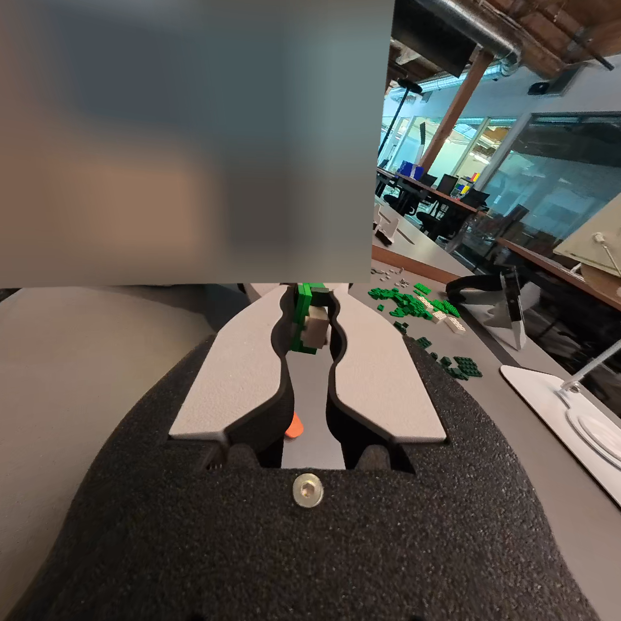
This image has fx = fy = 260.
**Question:** Does pixel (591, 90) or pixel (386, 364) sit farther from the camera?
**Answer:** Pixel (591, 90)

**Question:** Guess how far pixel (588, 210) is from the lens. Measure in centimetres.
**Answer:** About 346 cm

**Question:** Report the point-to-point distance between pixel (597, 168) and pixel (609, 391). Measure in centimetres.
**Answer:** About 306 cm

**Question:** Which is further into the scene, pixel (597, 168) or pixel (609, 391)?
**Answer:** Pixel (597, 168)

**Question:** Can you tell me whether pixel (471, 587) or pixel (539, 27) is closer to the camera?
**Answer:** Pixel (471, 587)

**Question:** how far pixel (539, 27) from pixel (471, 587)
Measure in centimetres.
**Answer:** About 640 cm

**Question:** In three-dimensional space, how far apart are pixel (591, 90) and pixel (386, 364)? Measure in centimetres.
**Answer:** About 604 cm

